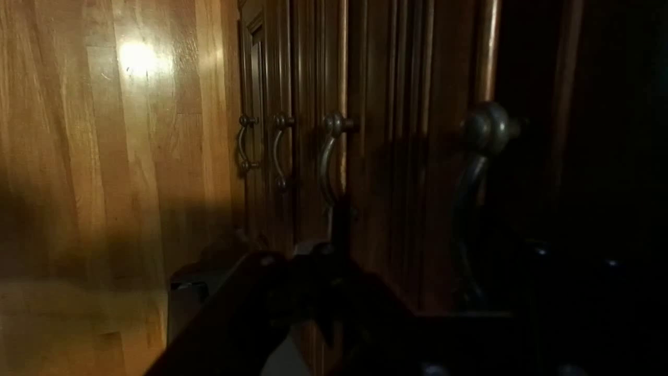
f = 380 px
What distance is the wood floor @ (141, 156) from the camera at in millimeters? Roughly is fine.
I'd estimate 811 millimeters.

need distance the surface at (248, 60) to the surface at (445, 289)
I need it in millimeters. Roughly is fine.
603 millimeters or so.

What distance is the surface at (421, 186) from the camera at in millimeters? Roughly is fine.
Looks like 226 millimeters.

How far would I have to move to get from the wood floor @ (141, 156) to the surface at (421, 186) in a straight line in millimeters? Roughly is fine.
Roughly 749 millimeters in a straight line.

Please tell me the depth of the surface at (445, 289) as seen from the camera. I need it in millimeters. Roughly is fine.
Around 211 millimeters.

Pick the nearer of the surface at (219, 262) and the surface at (248, 60).
The nearer one is the surface at (248, 60).

